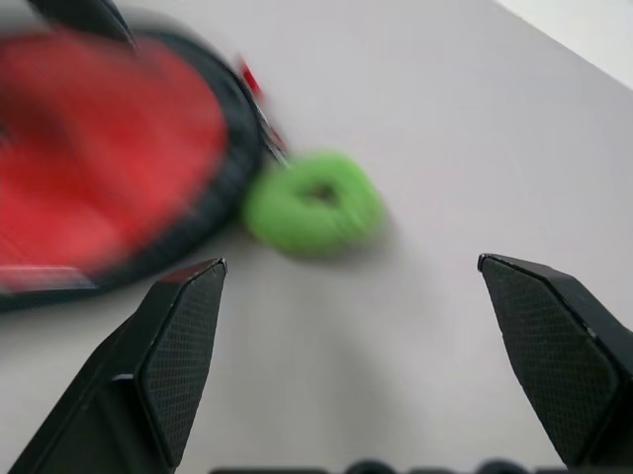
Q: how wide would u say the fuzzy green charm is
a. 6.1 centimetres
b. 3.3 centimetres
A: a.
